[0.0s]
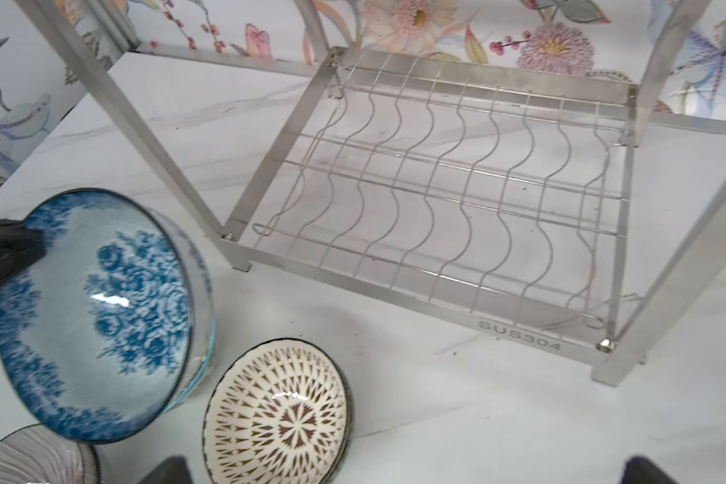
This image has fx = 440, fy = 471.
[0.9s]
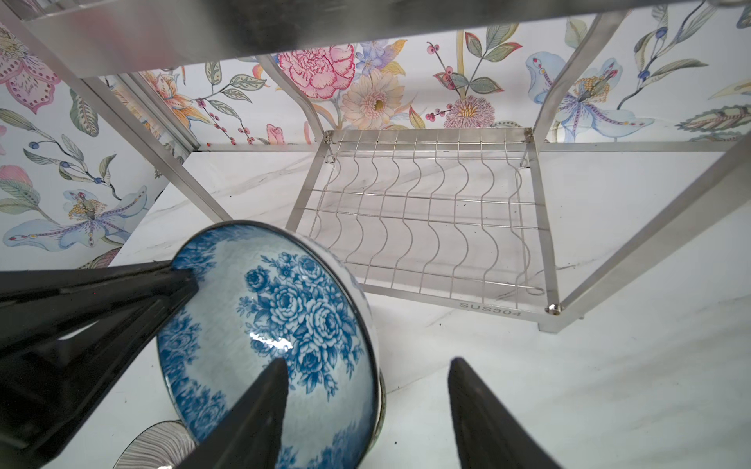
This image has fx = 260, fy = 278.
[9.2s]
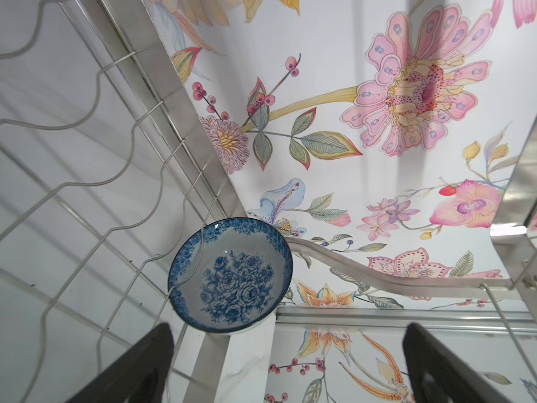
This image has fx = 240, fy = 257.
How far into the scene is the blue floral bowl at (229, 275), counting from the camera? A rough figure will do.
27 cm
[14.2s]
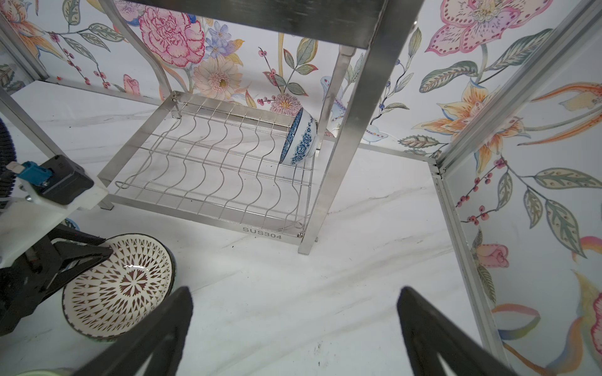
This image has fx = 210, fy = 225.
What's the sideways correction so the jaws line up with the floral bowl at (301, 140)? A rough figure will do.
right by 2 cm
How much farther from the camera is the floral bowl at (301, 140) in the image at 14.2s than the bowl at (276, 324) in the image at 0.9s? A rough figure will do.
23 cm
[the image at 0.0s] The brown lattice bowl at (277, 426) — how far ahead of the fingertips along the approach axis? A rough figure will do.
20 cm
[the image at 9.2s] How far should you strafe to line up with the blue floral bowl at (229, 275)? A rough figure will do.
left by 6 cm
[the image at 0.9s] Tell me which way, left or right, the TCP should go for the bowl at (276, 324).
left
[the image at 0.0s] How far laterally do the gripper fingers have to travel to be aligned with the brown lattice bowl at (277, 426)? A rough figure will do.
left by 10 cm
